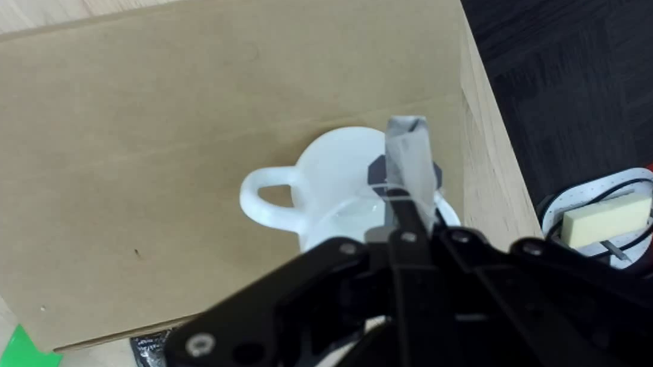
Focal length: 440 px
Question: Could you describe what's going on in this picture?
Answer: A black gripper reaches in from the bottom over a white cup that sits on a brown, cardboard-like sheet. The sheet lies on a pale wooden surface, with a dark floor beyond it at the upper right. A white item with cables is at the right edge, and a bit of bright green shows at the lower left.

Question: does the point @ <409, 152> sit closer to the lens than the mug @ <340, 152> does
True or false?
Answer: True.

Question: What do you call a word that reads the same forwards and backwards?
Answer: It's called a palindrome.

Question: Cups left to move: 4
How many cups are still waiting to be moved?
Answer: 4 cups

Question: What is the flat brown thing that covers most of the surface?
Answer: It looks like a sheet of cardboard.

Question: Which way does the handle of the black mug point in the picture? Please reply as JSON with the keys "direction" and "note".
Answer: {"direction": "left", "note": "The mug is white, not black."}

